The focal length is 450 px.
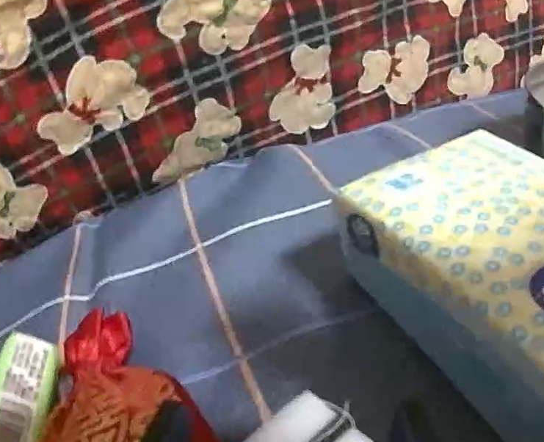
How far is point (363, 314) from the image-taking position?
19.3 centimetres

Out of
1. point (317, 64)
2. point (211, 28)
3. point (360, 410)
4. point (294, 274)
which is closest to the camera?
point (360, 410)

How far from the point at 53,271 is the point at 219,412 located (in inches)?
7.06

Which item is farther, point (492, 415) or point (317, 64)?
point (317, 64)

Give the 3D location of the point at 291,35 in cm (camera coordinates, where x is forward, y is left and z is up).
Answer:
(31.4, -1.3, 13.9)

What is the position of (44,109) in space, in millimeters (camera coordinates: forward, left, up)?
(266, 150, 79)

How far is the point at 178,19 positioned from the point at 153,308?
0.187m

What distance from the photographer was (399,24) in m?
0.346

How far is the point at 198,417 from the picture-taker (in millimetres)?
137

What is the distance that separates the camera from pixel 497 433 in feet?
0.424

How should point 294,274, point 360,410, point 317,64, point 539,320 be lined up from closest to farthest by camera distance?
1. point 539,320
2. point 360,410
3. point 294,274
4. point 317,64

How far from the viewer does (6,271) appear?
0.295m

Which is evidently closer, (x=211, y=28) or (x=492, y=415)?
(x=492, y=415)

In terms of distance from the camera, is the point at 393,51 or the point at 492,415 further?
the point at 393,51

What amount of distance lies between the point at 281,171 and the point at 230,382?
6.87 inches

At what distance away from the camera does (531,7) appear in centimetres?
37.7

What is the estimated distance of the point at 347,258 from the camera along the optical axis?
204 millimetres

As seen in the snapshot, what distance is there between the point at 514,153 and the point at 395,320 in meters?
0.092

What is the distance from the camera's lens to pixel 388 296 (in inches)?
6.94

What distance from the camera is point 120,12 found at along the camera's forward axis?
256mm

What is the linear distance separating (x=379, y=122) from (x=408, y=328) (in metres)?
0.259

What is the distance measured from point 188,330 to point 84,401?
7.8 cm

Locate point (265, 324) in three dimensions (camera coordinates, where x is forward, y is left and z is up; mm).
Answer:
(200, 3, -47)
